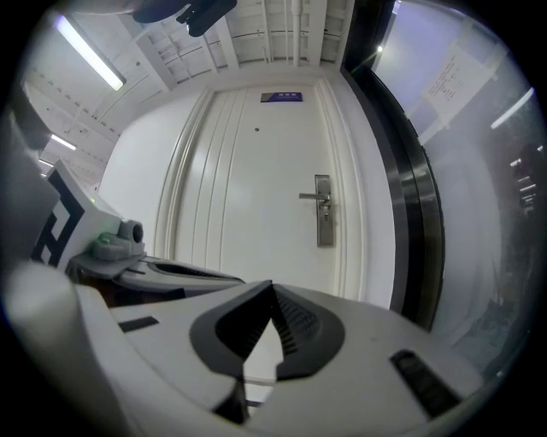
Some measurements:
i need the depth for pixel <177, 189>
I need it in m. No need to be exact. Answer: 0.59 meters.
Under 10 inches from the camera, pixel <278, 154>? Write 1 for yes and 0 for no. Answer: 0
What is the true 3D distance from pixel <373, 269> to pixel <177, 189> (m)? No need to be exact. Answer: 1.02 meters.
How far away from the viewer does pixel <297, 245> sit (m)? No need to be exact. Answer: 0.53 meters.
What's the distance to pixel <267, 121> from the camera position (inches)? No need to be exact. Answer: 25 inches.
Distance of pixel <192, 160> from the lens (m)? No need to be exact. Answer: 0.64 meters.
